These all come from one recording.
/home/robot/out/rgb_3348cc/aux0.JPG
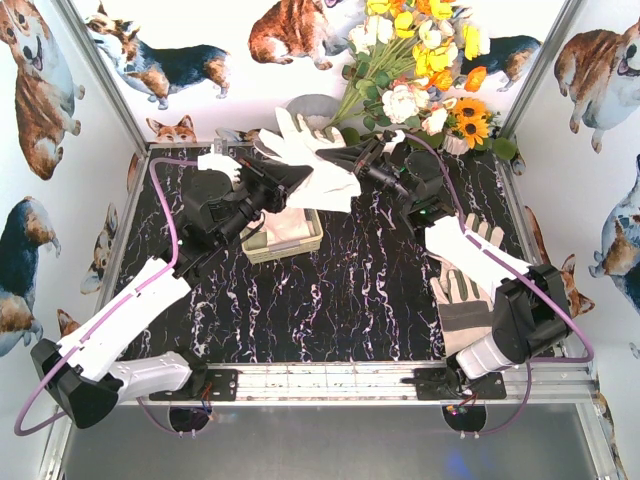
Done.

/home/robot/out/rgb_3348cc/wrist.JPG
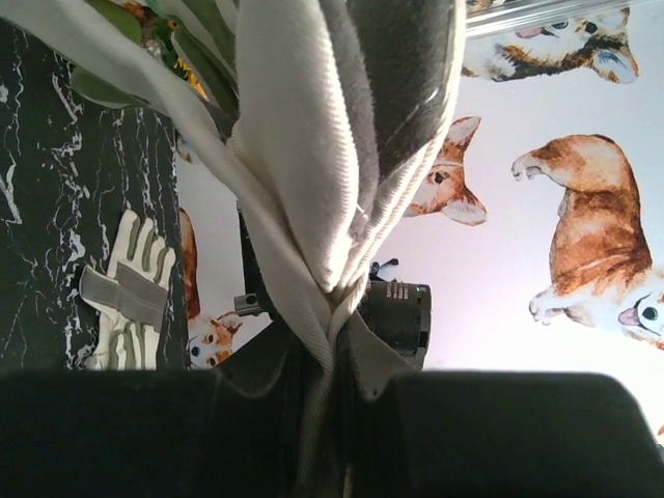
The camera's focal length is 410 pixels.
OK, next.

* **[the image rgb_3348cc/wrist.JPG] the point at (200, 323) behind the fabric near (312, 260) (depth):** 751 mm.
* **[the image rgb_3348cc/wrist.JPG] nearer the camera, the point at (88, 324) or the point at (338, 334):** The point at (338, 334).
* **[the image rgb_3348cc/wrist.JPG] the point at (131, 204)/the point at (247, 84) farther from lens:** The point at (131, 204).
